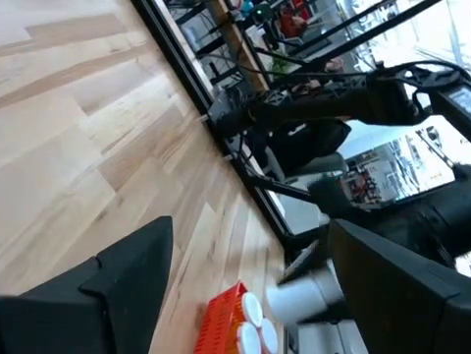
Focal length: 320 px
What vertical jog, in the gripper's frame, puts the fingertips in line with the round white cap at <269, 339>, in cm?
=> 28.9 cm down
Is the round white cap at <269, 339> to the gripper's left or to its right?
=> right
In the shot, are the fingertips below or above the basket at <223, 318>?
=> above
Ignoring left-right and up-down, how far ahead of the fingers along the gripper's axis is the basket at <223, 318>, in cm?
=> 22.2 cm
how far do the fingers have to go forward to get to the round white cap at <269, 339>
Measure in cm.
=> 22.7 cm
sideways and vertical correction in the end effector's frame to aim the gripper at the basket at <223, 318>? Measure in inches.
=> 0.6 in to the left, 9.8 in down
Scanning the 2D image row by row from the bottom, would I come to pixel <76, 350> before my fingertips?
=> yes
